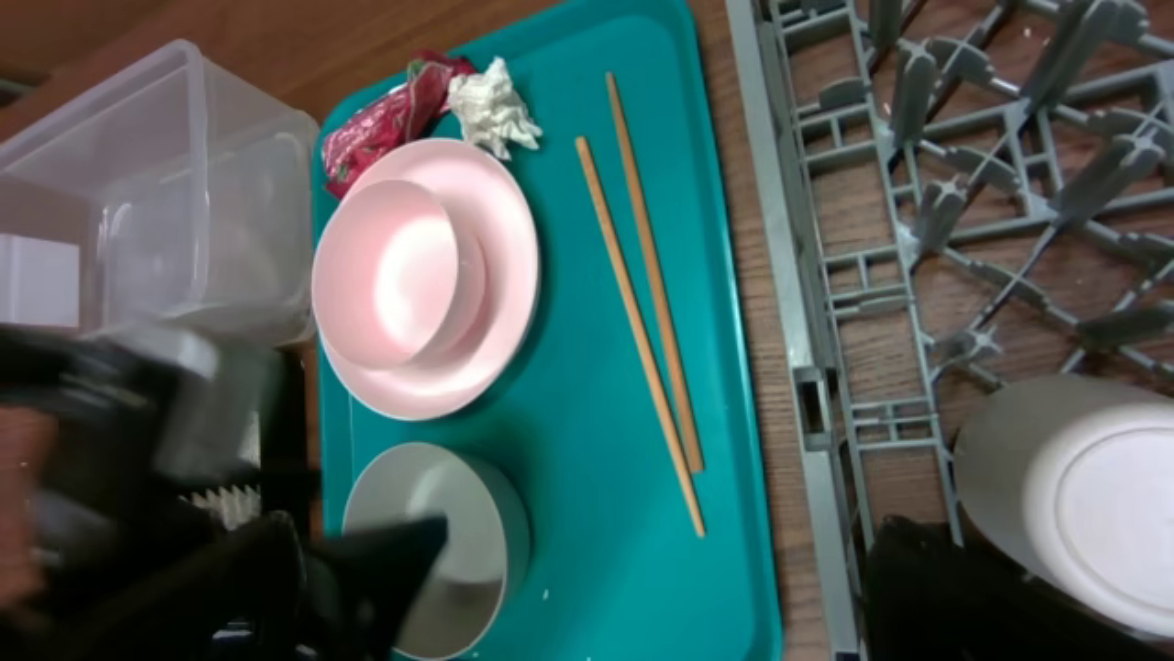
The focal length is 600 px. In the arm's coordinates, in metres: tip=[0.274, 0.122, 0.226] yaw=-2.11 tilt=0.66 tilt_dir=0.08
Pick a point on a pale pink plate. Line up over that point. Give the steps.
Pale pink plate: pixel (409, 392)
Spot straight below the gripper: (770, 436)
Offset right in the image ≈ -0.229 m
Offset up in the image ≈ 0.021 m
Image right, in the arm's axes = (cos(yaw), sin(yaw)) = (cos(-2.11), sin(-2.11)) = (-0.513, -0.858)
Image up, in the arm's axes = (-sin(yaw), cos(yaw)) = (0.858, -0.513)
Move = offset right * image right + offset up * image up = -0.229 * (-0.513, -0.858) + 0.021 * (0.858, -0.513) = (0.135, 0.186) m
Target = tip + move = (0.274, 0.122) + (0.135, 0.186) = (0.409, 0.308) m
Length of the move = sqrt(0.135^2 + 0.186^2) = 0.230 m
Lined up before moving (within 0.02 m)? 0.230 >= 0.02, so no
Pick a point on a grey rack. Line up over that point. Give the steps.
Grey rack: pixel (943, 199)
Spot straight below the gripper: (770, 436)
Offset right in the image ≈ 0.071 m
Offset up in the image ≈ 0.089 m
Image right, in the arm's axes = (cos(yaw), sin(yaw)) = (cos(-2.11), sin(-2.11)) = (-0.513, -0.858)
Image up, in the arm's axes = (-sin(yaw), cos(yaw)) = (0.858, -0.513)
Move = offset right * image right + offset up * image up = 0.071 * (-0.513, -0.858) + 0.089 * (0.858, -0.513) = (0.040, -0.107) m
Target = tip + move = (0.274, 0.122) + (0.040, -0.107) = (0.314, 0.015) m
Length of the move = sqrt(0.040^2 + (-0.107)^2) = 0.114 m
Lined up before moving (within 0.02 m)? 0.114 >= 0.02, so no
